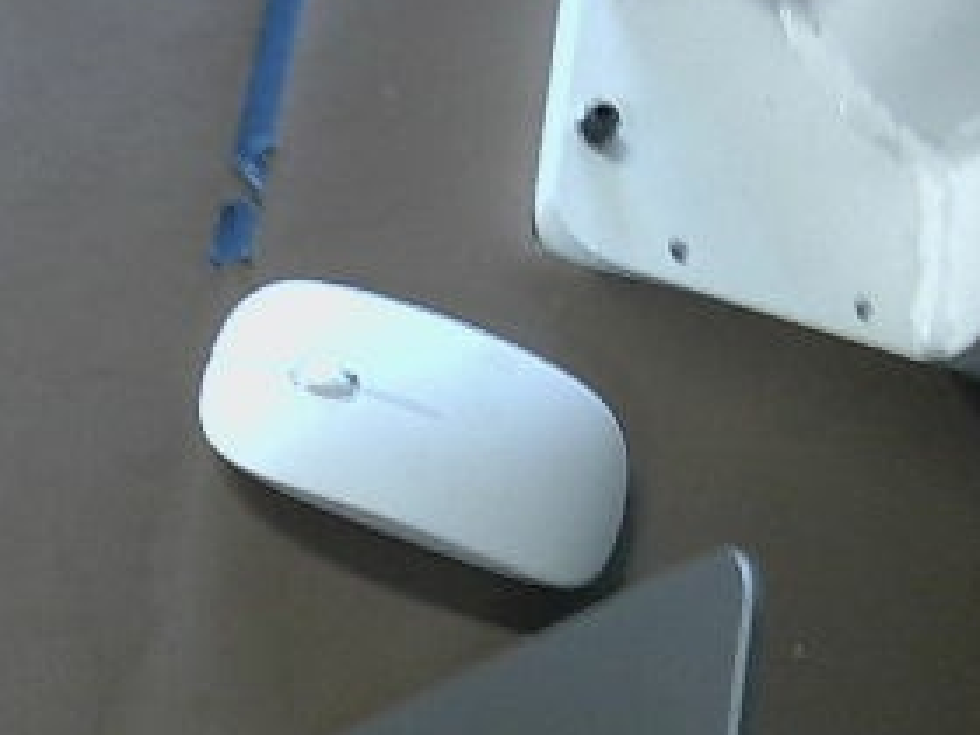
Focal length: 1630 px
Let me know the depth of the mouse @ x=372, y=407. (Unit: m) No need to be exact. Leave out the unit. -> 0.39
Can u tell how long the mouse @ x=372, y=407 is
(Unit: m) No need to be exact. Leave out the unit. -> 0.11
